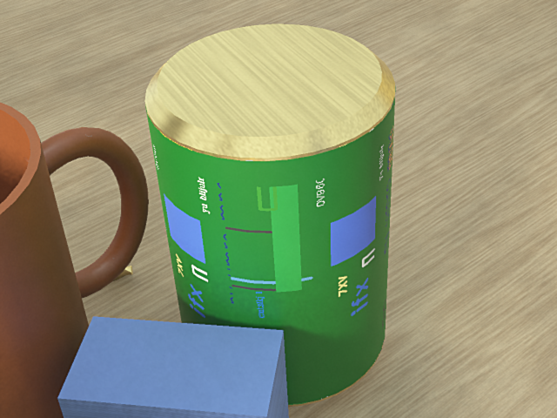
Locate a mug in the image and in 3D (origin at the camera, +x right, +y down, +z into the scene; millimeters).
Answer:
[43,259], at (-68, 15, 250)

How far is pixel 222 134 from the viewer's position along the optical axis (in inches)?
8.99

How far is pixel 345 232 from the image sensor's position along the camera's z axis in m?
0.25

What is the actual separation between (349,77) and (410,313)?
0.11 metres

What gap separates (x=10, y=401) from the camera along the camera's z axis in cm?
25.6

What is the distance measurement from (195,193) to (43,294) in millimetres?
56

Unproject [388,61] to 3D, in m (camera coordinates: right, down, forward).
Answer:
(0.062, -0.083, 0.480)

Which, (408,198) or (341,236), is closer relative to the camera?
(341,236)

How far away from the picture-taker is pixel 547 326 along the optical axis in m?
0.32

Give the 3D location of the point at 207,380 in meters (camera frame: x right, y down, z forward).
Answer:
(-0.020, 0.049, 0.247)

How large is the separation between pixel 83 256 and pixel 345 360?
0.13 metres

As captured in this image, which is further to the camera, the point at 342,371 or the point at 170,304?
the point at 170,304

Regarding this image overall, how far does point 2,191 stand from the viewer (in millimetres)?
296

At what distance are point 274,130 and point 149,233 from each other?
15.5cm

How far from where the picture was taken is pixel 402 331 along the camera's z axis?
1.046ft

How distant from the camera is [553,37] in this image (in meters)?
0.49

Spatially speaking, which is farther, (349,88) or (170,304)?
(170,304)

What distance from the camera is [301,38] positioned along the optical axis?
0.882ft
